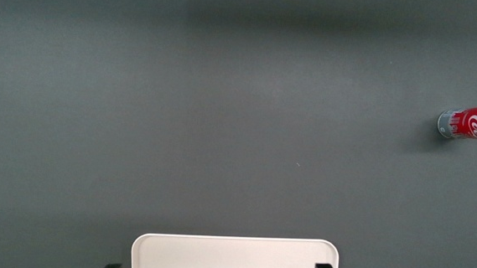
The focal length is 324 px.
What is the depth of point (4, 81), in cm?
56.9
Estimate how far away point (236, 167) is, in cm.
58.1
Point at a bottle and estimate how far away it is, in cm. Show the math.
Pixel: (470, 121)
Opposite edges: (468, 109), (468, 138)
Apparent span = 138 - 109 = 29 px
True span: about 4.5 cm
Distance from the camera = focal length * true span / apparent span = 324 * 4.5 / 29 = 50.3 cm
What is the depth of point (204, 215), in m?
0.589
